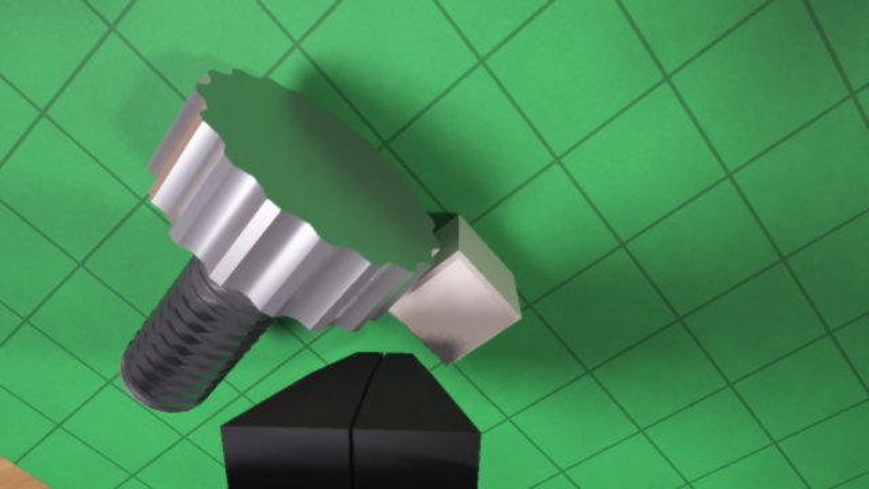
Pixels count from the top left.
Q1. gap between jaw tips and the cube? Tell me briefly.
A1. Around 26 millimeters, I'd say.

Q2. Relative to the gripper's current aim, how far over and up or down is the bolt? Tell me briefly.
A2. I'd say 11 millimeters left and 42 millimeters up.

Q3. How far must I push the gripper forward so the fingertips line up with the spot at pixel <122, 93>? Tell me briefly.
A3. That'd be 13 millimeters.

